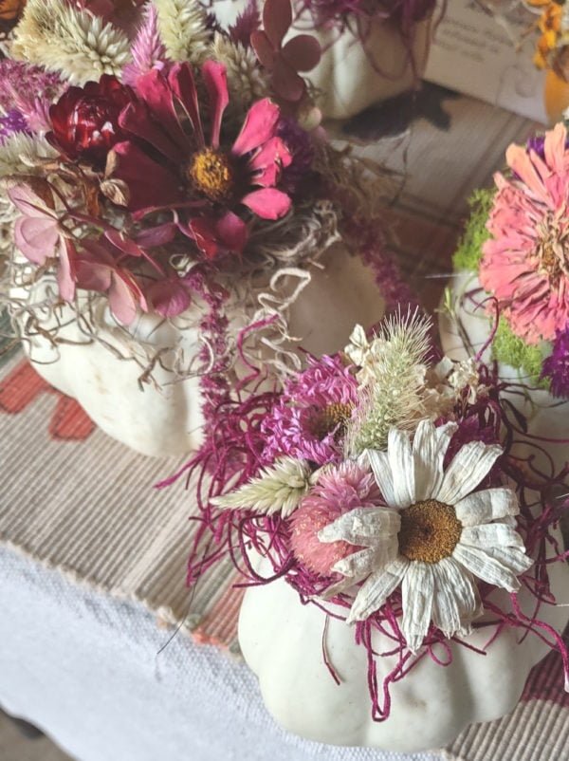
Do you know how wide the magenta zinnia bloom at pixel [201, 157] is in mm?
46
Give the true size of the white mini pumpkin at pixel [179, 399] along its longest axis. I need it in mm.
95
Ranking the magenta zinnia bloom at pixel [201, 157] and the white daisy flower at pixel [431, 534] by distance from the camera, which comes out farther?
magenta zinnia bloom
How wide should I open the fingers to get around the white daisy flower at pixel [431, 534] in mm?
48
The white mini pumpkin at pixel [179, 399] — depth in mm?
340
